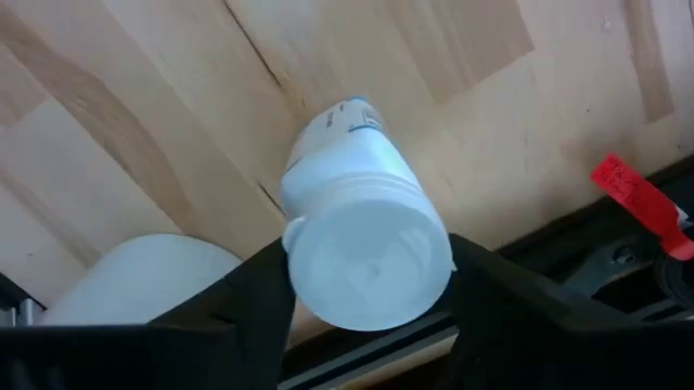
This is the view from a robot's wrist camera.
[request] how far apart the red clamp at [634, 200] and the white bottle at [347, 206]
(Unit: m) Number only.
[reply] 0.136
[request] how far apart point [485, 179] and point [177, 82]
(Unit: m) Number only.
[reply] 0.145
[request] how far apart point [600, 103] and point [118, 223]
(Unit: m) Number only.
[reply] 0.236
[request] how far apart point [400, 310] and point [331, 308]
(Unit: m) Number only.
[reply] 0.019
[request] Does the red clamp at [634, 200] lie farther from the camera than the white bottle at [347, 206]?
[reply] Yes.
[request] Tell me the distance from the camera to point [331, 308]. (Unit: m) Number only.
[reply] 0.097
[request] Tell me how far into the scene point [485, 179] sits, measured from the camera. (Unit: m) Number only.
[reply] 0.165
